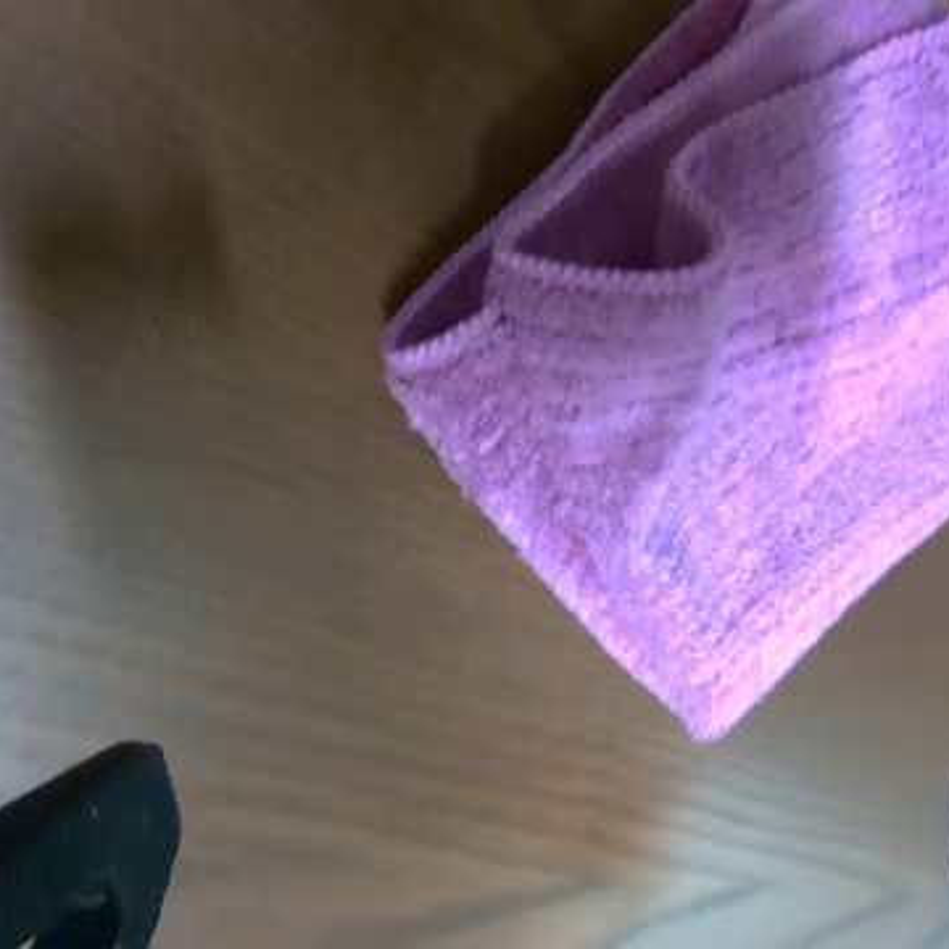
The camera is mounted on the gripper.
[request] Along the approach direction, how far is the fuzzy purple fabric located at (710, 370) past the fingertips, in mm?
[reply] 78 mm.
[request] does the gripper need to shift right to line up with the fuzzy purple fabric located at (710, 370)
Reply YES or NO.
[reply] YES.
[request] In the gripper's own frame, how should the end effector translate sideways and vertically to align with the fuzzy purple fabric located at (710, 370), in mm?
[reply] Right by 30 mm / up by 21 mm.
